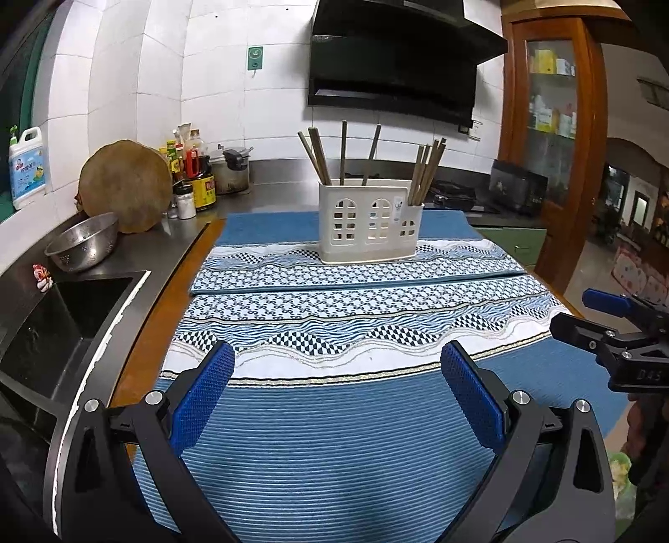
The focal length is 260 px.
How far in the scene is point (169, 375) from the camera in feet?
0.774

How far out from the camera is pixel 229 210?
0.796 m

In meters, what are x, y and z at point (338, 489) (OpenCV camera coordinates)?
(0.001, 0.182, 0.156)

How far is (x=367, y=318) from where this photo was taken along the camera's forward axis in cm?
34.8

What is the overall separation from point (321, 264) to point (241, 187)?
735 millimetres

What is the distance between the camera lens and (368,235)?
1.491ft

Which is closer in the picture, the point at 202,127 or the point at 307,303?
the point at 307,303

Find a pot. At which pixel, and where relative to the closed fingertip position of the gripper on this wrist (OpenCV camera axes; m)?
[232, 171], offset (-0.422, -0.431, 0.795)

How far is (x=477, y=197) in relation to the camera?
116.7 cm

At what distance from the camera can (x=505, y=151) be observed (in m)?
1.256

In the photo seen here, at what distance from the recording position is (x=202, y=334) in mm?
299

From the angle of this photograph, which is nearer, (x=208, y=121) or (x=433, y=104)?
(x=208, y=121)

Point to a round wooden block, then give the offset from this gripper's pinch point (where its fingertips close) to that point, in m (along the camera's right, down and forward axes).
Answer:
(126,188), offset (-0.641, -0.283, 0.426)

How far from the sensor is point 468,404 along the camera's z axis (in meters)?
0.078

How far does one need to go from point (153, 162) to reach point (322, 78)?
801 mm

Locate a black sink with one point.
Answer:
(54, 318)

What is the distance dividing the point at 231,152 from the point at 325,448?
3.178ft

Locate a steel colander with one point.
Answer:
[84, 240]

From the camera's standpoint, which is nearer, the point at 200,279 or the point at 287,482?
the point at 287,482

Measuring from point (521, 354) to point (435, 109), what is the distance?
1270 mm

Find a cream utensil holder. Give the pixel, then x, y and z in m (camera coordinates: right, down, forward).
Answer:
(368, 224), at (0.054, -0.080, 0.441)

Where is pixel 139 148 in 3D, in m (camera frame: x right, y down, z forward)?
(-0.569, -0.352, 0.514)
